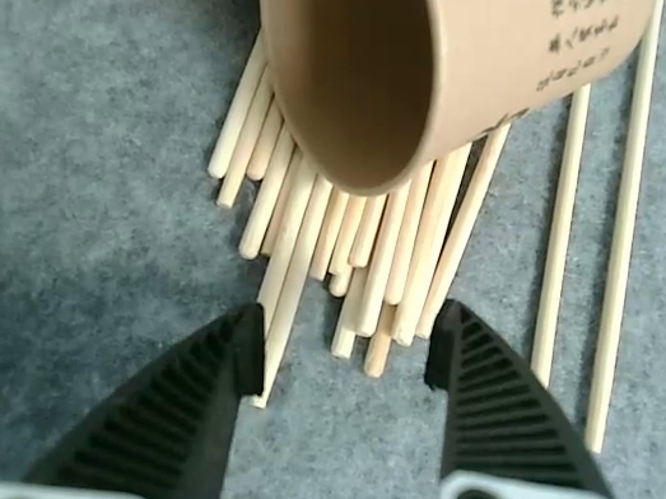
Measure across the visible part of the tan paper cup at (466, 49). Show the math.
True size ≈ 10.5 cm
Edge pixels: (268, 49), (632, 49)
Size in pixels = 632 - 268 = 364 px
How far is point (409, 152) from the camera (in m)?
0.146
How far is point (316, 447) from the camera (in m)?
0.156
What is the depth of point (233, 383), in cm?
11.4
